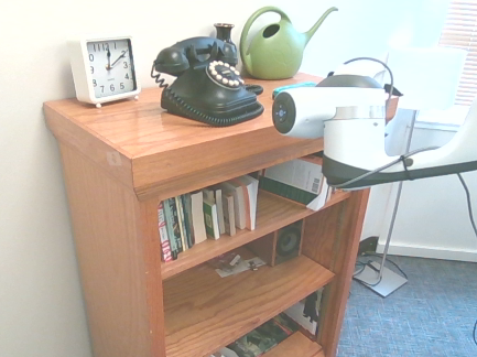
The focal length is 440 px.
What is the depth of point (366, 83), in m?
0.671
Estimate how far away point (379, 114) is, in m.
0.682
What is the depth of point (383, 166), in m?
0.680
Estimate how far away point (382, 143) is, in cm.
70.1
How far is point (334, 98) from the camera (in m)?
0.684
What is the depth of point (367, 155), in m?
0.684
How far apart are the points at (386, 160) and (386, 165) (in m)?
0.011
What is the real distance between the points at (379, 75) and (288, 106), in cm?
23.7
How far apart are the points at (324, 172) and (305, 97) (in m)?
0.124
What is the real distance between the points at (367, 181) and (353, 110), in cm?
11.1
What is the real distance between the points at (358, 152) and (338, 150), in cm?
3.1
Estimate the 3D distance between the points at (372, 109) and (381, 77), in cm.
20.7
